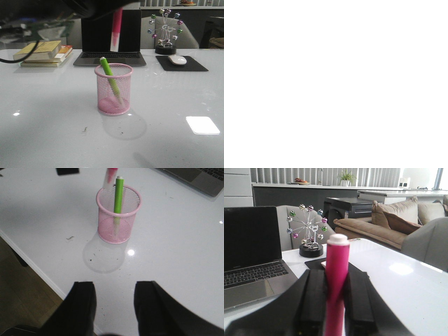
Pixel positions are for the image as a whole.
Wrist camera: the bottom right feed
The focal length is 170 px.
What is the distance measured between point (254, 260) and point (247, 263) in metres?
0.026

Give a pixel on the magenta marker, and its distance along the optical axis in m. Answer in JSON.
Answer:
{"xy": [336, 283], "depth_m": 0.107}

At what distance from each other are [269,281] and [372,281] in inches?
12.84

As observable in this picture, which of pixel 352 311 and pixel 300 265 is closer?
pixel 352 311

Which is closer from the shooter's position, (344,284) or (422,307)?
(344,284)

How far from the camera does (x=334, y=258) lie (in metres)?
0.103

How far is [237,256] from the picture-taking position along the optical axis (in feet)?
1.927

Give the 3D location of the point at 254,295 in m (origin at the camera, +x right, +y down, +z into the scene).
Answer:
(-0.219, 0.138, 0.463)

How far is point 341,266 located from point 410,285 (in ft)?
1.741

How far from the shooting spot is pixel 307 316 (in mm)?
74

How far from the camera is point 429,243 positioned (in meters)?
0.871

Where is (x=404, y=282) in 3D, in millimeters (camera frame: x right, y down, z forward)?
(226, 128, 577)

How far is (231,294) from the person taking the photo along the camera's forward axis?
0.462 meters

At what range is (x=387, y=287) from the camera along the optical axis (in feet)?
1.798

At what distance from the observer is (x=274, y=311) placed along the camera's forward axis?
0.230 ft

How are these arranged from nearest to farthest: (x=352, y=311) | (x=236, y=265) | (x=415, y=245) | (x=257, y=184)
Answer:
(x=352, y=311) → (x=236, y=265) → (x=415, y=245) → (x=257, y=184)

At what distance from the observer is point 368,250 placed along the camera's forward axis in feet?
2.715

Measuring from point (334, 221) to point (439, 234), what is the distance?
3.683 ft
